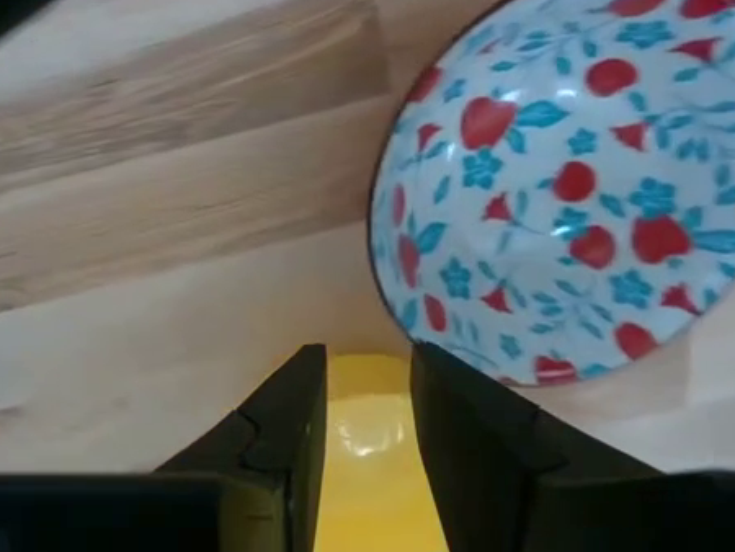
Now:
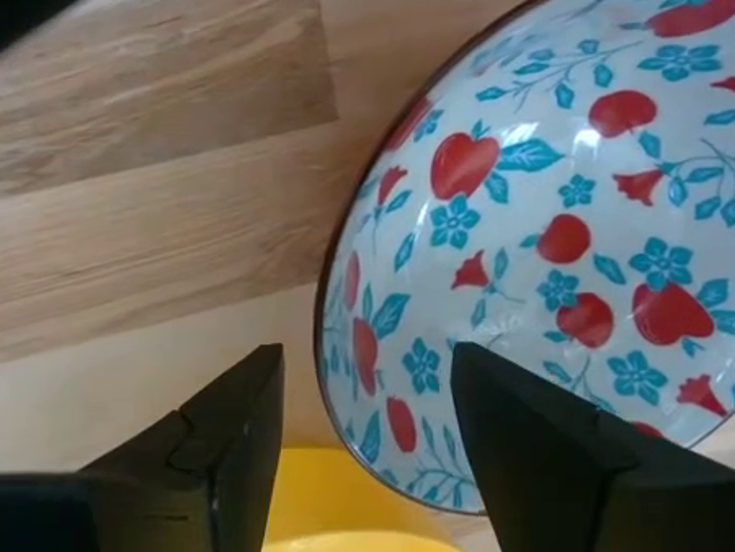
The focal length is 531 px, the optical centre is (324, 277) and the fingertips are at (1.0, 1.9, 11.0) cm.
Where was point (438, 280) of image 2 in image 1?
[470, 213]
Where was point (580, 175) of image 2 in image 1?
[584, 129]
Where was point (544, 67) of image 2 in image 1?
[542, 44]
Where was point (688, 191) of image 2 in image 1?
[670, 137]
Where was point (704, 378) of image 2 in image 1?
[682, 285]
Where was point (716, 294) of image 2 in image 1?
[693, 219]
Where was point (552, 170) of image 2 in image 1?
[561, 125]
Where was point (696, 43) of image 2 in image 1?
[648, 20]
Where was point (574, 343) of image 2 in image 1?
[582, 266]
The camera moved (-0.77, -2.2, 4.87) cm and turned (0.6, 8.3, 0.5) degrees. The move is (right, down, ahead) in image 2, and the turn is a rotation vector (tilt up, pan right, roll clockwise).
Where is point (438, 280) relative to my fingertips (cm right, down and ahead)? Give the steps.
Same point in image 1: (470, 213)
Lens distortion: small
Without the rotation = (470, 213) rotated by (-0.6, -8.3, -0.5) degrees = (389, 219)
Shift in y = 219 - 280 = -61 px
Pixels from centre = 219 - 277 = -58 px
Depth = (focal length * move down - pixels from centre * move ahead) / shift = (531 * (-2.2) - (-58) * 4.87) / (-61) = (-1168.2 - (-282.46)) / (-61) = -885.74 / (-61) = 14.5 cm
Right of the camera = (x - centre x) * depth / focal length = (438 - 324) * 14.5 / 531 = 3.1 cm
Down from the camera = (y - centre y) * depth / focal length = (280 - 277) * 14.5 / 531 = 0.1 cm
Offset = (right, down, depth) - fingertips = (3.1, 0.1, 14.5) - (1.0, 1.9, 11.0) = (2.1, -1.8, 3.5) cm
If I closed now, would that point be between the fingertips? no
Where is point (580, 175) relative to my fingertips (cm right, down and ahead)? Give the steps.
Same point in image 1: (584, 129)
Lens distortion: small
Without the rotation = (584, 129) rotated by (-0.6, -8.3, -0.5) degrees = (493, 141)
Shift in x = 493 - 580 = -87 px
Pixels from centre = 493 - 324 = 169 px
Depth = (focal length * move right - pixels from centre * move ahead) / shift = (531 * (-0.77) - 169 * 4.87) / (-87) = (-408.87 - 823.03) / (-87) = -1231.9 / (-87) = 14.2 cm
Right of the camera = (x - centre x) * depth / focal length = (580 - 324) * 14.2 / 531 = 6.8 cm
Down from the camera = (y - centre y) * depth / focal length = (175 - 277) * 14.2 / 531 = -2.7 cm
Offset = (right, down, depth) - fingertips = (6.8, -2.7, 14.2) - (1.0, 1.9, 11.0) = (5.8, -4.6, 3.2) cm
If I closed now, would that point be between the fingertips? no
